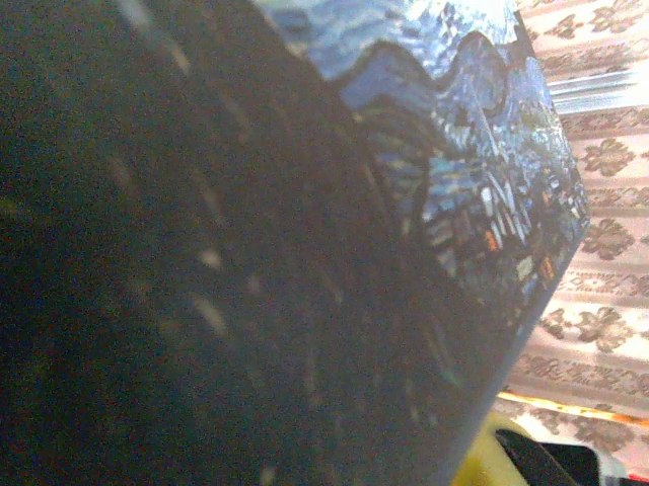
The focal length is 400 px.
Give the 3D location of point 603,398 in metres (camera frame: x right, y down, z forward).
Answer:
(0.395, 0.222, 0.559)

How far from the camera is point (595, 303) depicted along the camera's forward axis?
1.970 ft

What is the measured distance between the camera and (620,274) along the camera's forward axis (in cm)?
59.4

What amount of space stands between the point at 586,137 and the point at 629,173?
0.093 meters

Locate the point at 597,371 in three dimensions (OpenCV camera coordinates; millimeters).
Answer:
(395, 187, 573)

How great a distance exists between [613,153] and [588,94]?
0.112m

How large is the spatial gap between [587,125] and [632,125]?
0.062m

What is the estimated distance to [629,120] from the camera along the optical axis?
0.645 m

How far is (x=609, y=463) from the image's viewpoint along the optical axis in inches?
7.06

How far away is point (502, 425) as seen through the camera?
65 mm

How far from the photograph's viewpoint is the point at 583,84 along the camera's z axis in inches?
26.29

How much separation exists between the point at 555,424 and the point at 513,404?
5.8cm

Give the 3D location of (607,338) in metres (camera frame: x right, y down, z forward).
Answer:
(0.414, 0.141, 0.578)

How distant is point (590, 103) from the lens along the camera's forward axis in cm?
67.1

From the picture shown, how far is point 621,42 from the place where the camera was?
58.7cm

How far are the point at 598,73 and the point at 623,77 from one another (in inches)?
1.39

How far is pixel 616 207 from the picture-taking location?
2.039 feet
